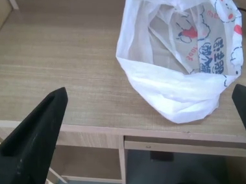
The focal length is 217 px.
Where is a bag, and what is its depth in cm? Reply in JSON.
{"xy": [182, 59], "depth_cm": 45.6}
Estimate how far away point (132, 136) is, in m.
0.454
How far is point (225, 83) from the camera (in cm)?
35.3
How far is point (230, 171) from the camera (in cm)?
97.6
